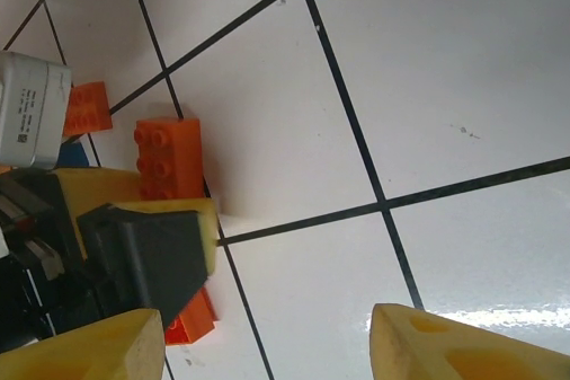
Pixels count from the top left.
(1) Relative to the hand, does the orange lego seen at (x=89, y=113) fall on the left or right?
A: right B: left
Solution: B
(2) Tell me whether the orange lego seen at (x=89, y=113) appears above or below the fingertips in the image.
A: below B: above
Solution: B
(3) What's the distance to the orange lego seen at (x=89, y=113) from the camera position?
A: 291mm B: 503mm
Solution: A
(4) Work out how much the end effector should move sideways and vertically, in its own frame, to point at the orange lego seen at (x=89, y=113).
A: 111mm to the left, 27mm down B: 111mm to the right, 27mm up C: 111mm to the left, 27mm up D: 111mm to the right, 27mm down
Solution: A
